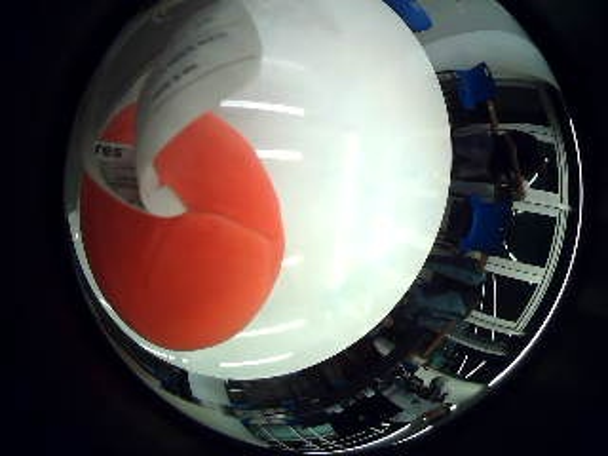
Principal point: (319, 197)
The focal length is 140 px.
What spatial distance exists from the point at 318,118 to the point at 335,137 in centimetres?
2.6

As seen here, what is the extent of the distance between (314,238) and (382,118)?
0.17m

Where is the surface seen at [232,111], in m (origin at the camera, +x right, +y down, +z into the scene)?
(-0.071, -0.066, 0.090)

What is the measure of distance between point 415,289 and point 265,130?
5.076 feet

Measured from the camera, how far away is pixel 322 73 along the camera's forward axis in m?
0.12

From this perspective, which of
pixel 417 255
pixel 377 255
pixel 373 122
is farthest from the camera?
pixel 417 255

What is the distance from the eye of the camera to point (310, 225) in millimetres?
135

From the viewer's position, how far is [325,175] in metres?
0.14

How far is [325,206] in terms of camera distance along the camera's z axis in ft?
0.46

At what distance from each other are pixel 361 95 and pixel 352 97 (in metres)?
0.02

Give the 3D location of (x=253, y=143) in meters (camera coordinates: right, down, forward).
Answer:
(-0.055, -0.041, 0.102)

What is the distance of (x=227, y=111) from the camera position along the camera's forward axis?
0.287ft

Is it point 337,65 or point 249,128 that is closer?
point 249,128

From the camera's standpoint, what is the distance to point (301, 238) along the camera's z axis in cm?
13.2

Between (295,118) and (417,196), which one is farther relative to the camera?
(417,196)

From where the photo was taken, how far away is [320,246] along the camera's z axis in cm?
14.3

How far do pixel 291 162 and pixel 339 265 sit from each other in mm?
128

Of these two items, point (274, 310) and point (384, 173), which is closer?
point (274, 310)

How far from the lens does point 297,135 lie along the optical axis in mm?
119

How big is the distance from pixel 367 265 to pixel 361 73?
0.26 m

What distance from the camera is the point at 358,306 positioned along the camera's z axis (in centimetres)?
19.4

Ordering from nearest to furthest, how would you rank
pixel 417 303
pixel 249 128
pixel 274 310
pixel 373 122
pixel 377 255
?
pixel 249 128 → pixel 274 310 → pixel 373 122 → pixel 377 255 → pixel 417 303

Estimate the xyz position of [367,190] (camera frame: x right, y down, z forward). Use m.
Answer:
(0.054, -0.005, 0.167)
